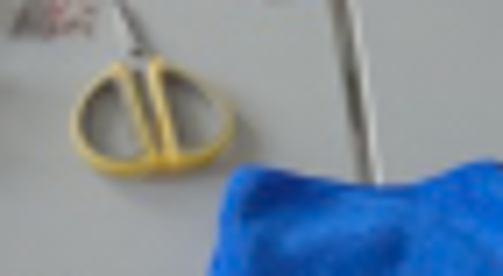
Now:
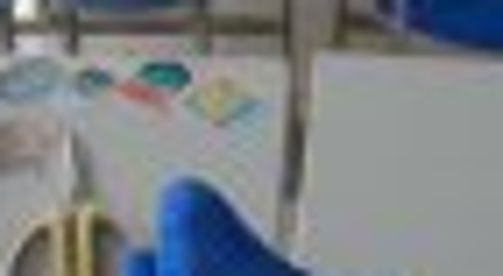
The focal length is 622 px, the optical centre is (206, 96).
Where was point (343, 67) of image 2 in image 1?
out of view
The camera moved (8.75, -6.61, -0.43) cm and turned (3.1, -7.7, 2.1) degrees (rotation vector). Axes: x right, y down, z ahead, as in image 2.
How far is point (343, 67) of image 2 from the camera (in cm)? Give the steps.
Match in image 1: out of view, so can't triangulate
Depth ≈ 46.2 cm
